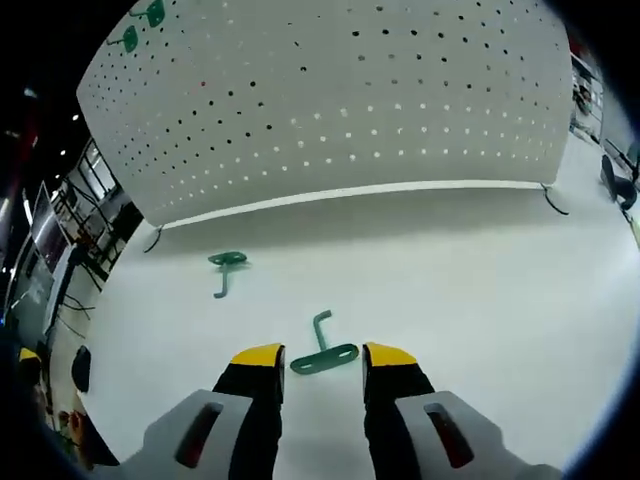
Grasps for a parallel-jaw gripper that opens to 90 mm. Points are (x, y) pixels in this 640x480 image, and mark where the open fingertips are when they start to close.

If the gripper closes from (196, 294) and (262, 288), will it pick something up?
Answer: No

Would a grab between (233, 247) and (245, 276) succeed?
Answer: Yes

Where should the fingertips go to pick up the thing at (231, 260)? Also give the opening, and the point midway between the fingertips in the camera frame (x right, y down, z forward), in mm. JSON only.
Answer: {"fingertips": [[201, 271], [264, 256]], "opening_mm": 84, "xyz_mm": [-99, 18, 208]}

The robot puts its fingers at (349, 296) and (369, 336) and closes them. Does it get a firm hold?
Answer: No

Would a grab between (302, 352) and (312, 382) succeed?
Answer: Yes

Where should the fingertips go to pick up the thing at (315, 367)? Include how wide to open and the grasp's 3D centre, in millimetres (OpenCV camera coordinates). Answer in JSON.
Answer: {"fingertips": [[319, 339], [334, 381]], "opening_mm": 33, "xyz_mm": [2, 76, 129]}

